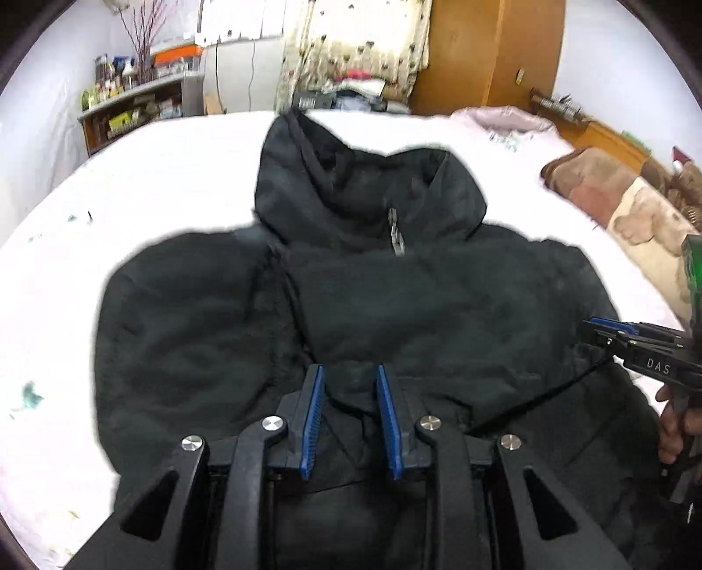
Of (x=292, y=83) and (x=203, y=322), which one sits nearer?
(x=203, y=322)

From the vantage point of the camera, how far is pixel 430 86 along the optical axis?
1266mm

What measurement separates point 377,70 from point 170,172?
168.3cm

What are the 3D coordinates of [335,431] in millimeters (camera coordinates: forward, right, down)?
(116, -5, 61)

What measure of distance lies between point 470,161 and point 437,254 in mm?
585

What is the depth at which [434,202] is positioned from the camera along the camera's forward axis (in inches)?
10.52

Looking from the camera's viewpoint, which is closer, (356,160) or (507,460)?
(507,460)

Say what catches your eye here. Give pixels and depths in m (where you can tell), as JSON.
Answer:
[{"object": "cluttered shelf", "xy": [132, 101]}, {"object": "wooden wardrobe", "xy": [486, 53]}, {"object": "brown patterned blanket", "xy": [622, 197]}, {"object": "large black hooded jacket", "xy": [351, 281], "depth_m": 0.157}]

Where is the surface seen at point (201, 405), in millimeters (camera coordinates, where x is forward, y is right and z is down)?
(106, -67, 49)

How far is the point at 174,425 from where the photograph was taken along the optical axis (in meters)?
0.096

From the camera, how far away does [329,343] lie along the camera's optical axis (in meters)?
0.136

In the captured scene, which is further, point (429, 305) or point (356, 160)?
point (356, 160)

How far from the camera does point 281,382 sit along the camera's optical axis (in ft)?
0.407

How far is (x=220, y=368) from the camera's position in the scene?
11.9cm

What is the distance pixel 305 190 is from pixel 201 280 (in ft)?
0.498

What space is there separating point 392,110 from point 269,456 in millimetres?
1704

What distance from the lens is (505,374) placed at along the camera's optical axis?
0.137m

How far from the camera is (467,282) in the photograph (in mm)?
168
